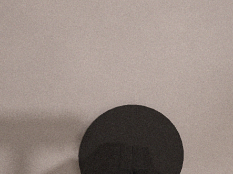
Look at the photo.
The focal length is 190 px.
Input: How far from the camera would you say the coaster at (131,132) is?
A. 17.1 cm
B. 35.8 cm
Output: A. 17.1 cm
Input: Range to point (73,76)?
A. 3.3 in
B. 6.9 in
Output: B. 6.9 in
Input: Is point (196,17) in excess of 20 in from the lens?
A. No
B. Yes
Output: A. No
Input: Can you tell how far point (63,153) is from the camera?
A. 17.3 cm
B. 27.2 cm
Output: A. 17.3 cm
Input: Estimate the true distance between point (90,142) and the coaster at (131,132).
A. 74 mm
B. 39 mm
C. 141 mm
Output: B. 39 mm
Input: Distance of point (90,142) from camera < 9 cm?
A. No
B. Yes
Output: A. No
